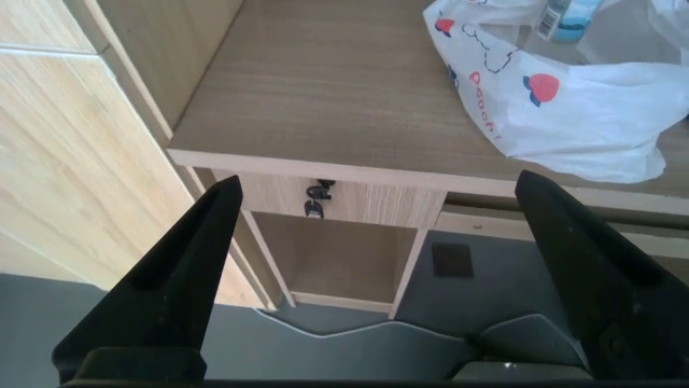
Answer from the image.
What's the range from the camera to the latch @ (x=318, y=194)?
about 42.5 centimetres

Now determine: the spot at (x=371, y=349) or the spot at (x=25, y=27), which is farther from the camera?
the spot at (x=371, y=349)

Compare the depth of the spot at (x=248, y=127) and the spot at (x=84, y=283). Which is farther?
the spot at (x=84, y=283)

What is the direct line distance between the latch @ (x=318, y=194) and the spot at (x=504, y=267)?
about 84.6 centimetres

